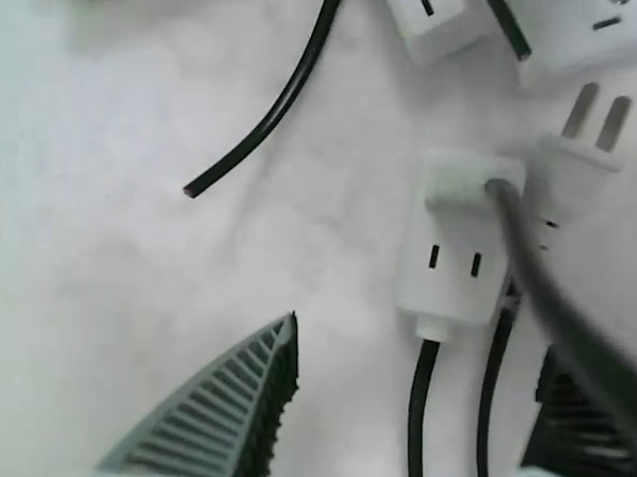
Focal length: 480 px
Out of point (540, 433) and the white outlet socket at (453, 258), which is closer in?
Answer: point (540, 433)
